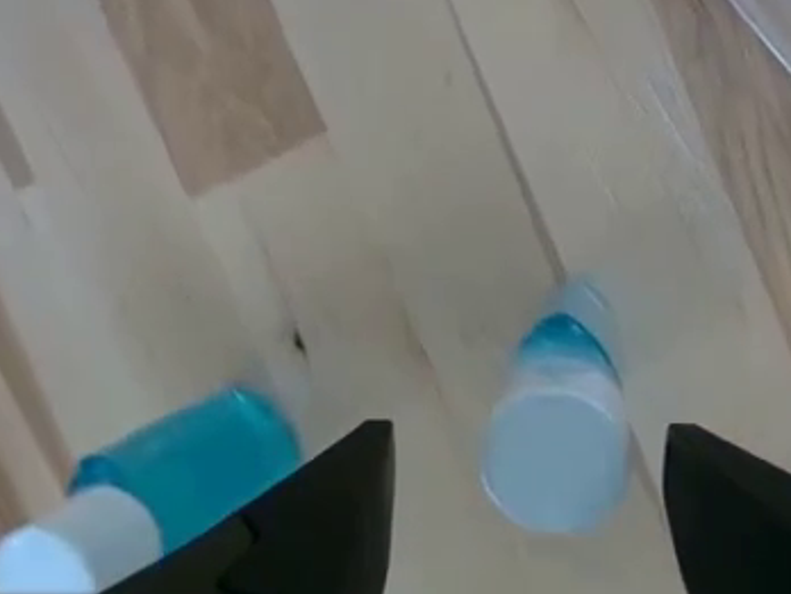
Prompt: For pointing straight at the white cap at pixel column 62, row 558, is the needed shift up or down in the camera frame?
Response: down

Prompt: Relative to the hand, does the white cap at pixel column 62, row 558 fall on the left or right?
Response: left

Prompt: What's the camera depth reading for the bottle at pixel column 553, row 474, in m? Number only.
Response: 0.11

